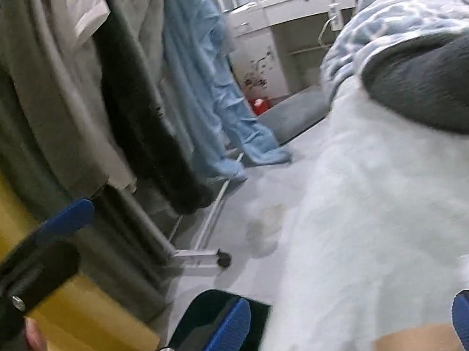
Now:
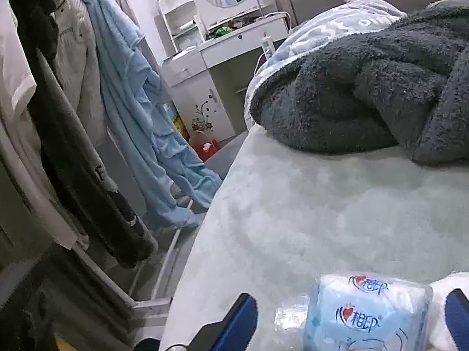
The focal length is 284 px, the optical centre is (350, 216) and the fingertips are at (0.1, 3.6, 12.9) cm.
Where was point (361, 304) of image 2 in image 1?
out of view
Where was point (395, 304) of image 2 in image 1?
out of view
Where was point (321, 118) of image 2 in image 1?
[456, 100]
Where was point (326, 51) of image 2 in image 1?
out of view
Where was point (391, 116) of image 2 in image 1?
out of view
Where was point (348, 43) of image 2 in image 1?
out of view
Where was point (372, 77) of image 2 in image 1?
out of view
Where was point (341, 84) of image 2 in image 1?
out of view
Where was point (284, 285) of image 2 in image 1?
[444, 244]
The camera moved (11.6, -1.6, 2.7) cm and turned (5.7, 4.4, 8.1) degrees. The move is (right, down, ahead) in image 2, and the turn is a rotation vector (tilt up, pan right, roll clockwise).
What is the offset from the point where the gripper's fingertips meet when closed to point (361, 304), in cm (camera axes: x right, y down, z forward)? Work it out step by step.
Match in image 1: out of view, so can't triangulate
Depth by eye ≈ 12.4 cm
Right of the camera ≈ 0.5 cm
Down from the camera ≈ 4.0 cm
Offset = (right, down, depth) − fingertips = (0.5, 4.0, 12.4) − (0.1, 3.6, 12.9) = (0.4, 0.4, -0.5) cm
Between the fingers? yes
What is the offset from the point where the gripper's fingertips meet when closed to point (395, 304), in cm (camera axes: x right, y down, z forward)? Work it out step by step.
Match in image 1: out of view, so can't triangulate
Depth by eye ≈ 11.7 cm
Right of the camera ≈ 2.0 cm
Down from the camera ≈ 3.8 cm
Offset = (right, down, depth) − fingertips = (2.0, 3.8, 11.7) − (0.1, 3.6, 12.9) = (1.9, 0.2, -1.2) cm
Between the fingers? yes
